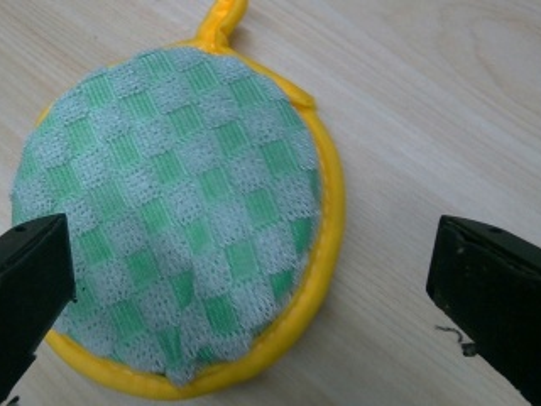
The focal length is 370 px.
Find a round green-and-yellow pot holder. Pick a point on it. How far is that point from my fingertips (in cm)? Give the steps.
Where the fingertips would meet: pixel (246, 224), depth ≈ 11.2 cm
Round green-and-yellow pot holder: pixel (181, 220), depth ≈ 11.0 cm
Forward = object depth − fingertip depth = 11.0 − 11.2 = -0.2 cm
Right of the fingertips ≈ -2.0 cm
Down from the fingertips ≈ -0.1 cm
Straight-line distance = √(forward² + right² + down²) = √((-0.2)² + (-2.0)² + (-0.1)²) = 2.0 cm
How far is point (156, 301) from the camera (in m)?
0.108
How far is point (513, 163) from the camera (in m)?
0.134
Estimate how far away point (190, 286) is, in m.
0.107
